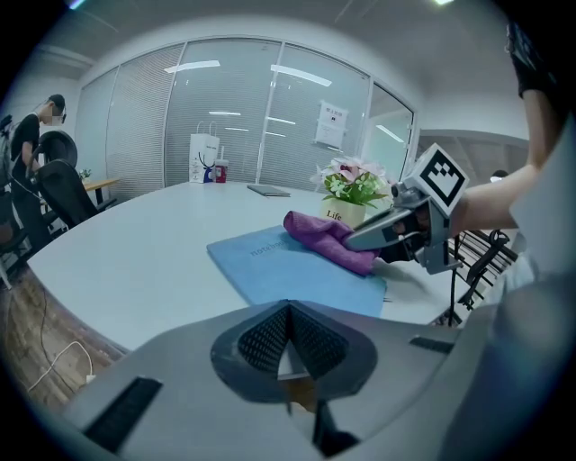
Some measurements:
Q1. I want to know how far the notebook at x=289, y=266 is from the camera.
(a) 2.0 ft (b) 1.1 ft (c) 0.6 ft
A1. c

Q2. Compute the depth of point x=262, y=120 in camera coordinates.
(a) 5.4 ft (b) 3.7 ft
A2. b

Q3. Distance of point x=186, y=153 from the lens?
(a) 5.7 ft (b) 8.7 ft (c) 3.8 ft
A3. c

